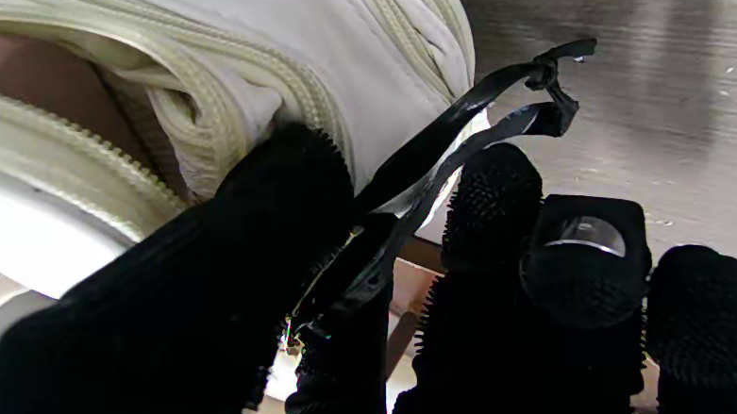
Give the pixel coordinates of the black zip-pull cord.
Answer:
[461, 114]

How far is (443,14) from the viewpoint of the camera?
0.11 m

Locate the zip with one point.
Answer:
(39, 134)

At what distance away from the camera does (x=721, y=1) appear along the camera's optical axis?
0.09 metres

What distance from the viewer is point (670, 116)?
11.4cm

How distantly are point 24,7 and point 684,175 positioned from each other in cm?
14.8

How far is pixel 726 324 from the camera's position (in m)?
0.08

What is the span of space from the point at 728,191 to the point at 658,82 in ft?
0.13

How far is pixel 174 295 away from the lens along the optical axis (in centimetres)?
6.9

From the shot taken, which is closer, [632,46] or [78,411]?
[78,411]

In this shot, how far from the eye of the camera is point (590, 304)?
80mm

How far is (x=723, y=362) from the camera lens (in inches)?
3.12

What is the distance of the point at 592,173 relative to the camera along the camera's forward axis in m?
0.15

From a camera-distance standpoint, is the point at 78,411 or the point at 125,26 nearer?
the point at 78,411

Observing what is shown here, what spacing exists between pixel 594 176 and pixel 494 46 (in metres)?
0.05

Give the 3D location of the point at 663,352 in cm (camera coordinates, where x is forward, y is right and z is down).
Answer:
(8.6, 5.2, 2.6)

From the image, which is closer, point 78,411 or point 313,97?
point 78,411

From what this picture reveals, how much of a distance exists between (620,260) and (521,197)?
0.072 ft

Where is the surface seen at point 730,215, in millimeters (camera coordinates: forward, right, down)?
(127, 97, 3)
